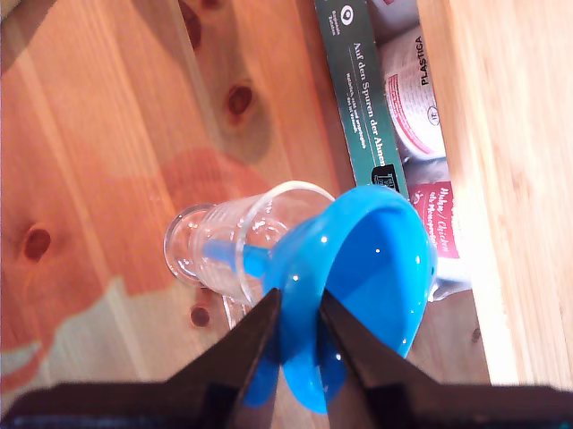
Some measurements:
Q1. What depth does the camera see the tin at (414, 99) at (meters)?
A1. ~0.280 m

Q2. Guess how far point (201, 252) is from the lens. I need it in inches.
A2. ~8.5 in

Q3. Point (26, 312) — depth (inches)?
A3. ~8.6 in

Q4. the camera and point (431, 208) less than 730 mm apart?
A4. Yes

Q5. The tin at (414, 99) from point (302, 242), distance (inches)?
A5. ~7.8 in

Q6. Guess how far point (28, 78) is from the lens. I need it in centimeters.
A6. ~22.2 cm

